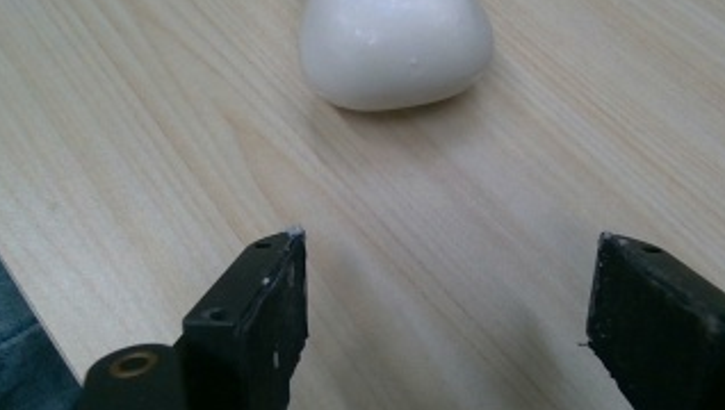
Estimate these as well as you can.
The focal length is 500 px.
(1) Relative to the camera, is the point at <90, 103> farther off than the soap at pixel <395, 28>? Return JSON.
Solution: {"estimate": true}
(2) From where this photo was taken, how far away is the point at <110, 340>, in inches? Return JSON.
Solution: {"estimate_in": 4.8}
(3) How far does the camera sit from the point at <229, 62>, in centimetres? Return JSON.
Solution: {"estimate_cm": 15.4}
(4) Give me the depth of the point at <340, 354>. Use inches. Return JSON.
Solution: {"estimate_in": 4.7}
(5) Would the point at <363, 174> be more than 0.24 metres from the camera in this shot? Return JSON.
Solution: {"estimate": false}
